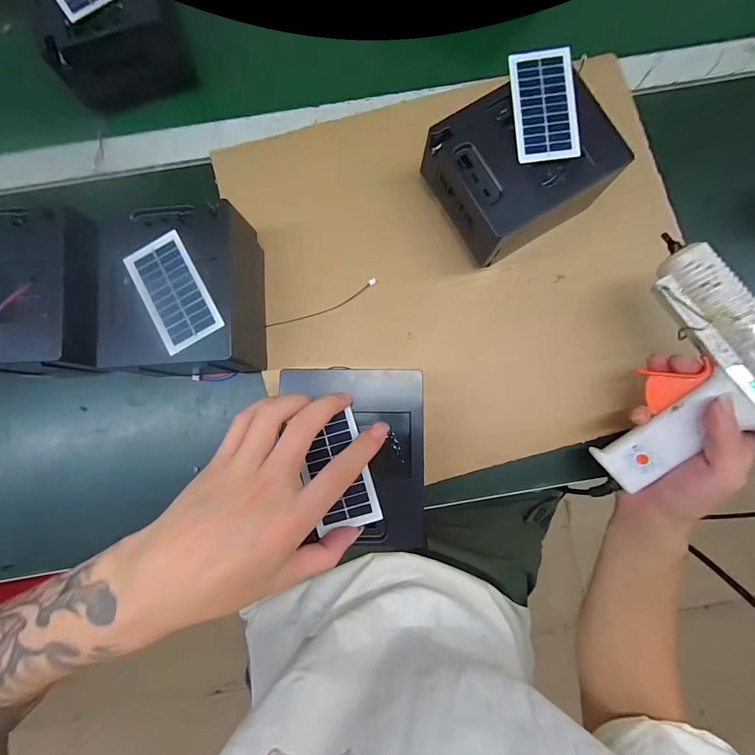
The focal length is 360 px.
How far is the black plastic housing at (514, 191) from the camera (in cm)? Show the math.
Edges: (442, 207), (604, 111)
Actual span: about 17.9 cm
Apparent span = sqrt((604 - 442)^2 + (207 - 111)^2) = 188 px
Distance from the camera = focal length * actual span / apparent span = 360 * 17.9 / 188 = 34.3 cm
